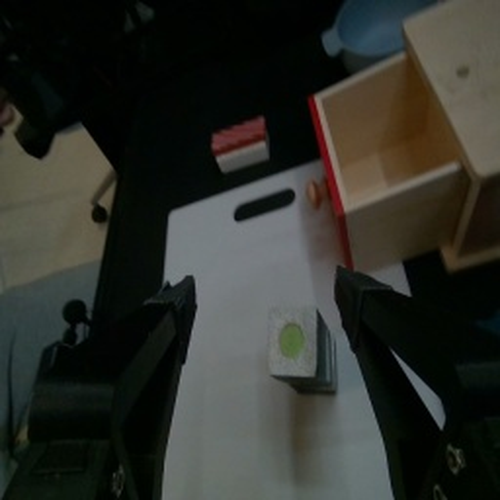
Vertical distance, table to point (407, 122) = 0.028 m
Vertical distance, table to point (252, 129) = 0.027 m
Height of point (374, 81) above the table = 0.078 m
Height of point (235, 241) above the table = 0.000 m
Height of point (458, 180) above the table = 0.078 m
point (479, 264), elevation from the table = 0.000 m
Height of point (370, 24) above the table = 0.025 m
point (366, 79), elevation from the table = 0.082 m
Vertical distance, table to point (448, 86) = 0.096 m
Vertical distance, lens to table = 0.282 m
